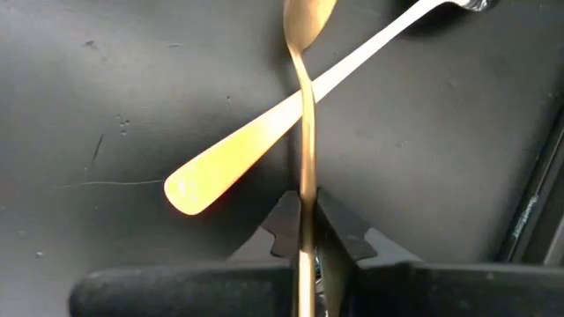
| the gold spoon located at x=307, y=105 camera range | 104 mm |
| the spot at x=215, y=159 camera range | 100 mm |
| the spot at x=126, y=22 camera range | 94 mm |
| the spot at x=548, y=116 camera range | 124 mm |
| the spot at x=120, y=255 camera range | 98 mm |
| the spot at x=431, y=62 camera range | 113 mm |
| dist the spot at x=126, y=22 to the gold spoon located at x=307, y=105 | 67 mm |
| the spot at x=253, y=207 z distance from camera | 105 mm |
